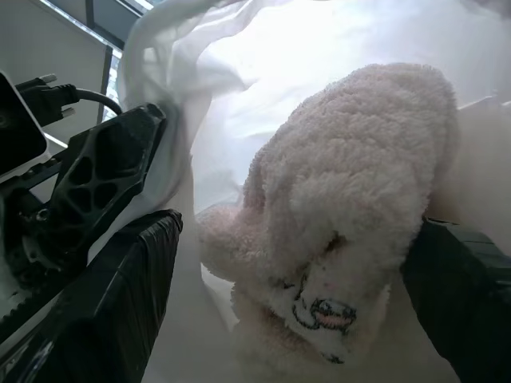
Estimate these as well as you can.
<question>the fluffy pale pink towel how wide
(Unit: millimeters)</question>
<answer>~53 millimetres</answer>
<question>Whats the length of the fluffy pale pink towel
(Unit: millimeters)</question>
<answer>~98 millimetres</answer>
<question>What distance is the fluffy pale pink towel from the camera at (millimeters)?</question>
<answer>~70 millimetres</answer>
